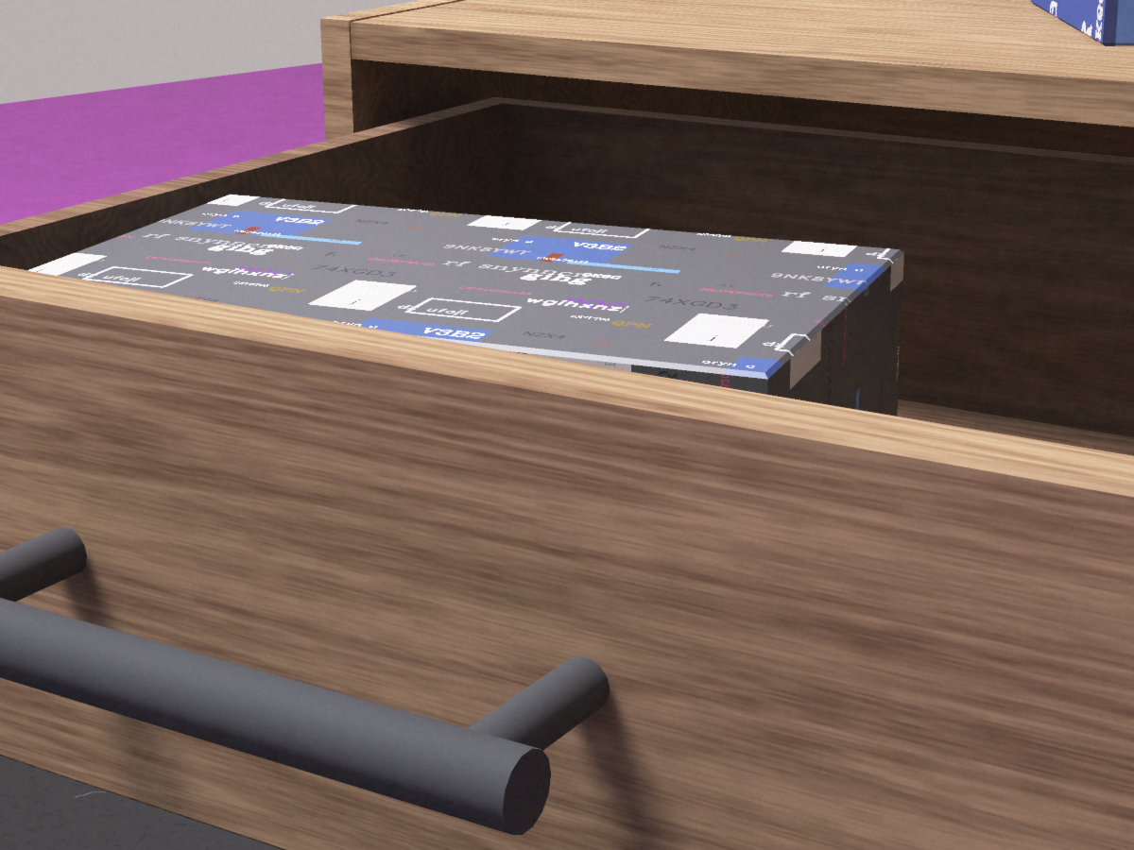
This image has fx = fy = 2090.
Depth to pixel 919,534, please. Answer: 25.2 cm
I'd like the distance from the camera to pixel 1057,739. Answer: 24.9 cm
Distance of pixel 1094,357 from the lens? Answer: 50.9 cm
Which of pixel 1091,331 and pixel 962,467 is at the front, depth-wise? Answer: pixel 962,467
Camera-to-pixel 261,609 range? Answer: 31.4 cm
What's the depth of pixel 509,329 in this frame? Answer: 37.2 cm
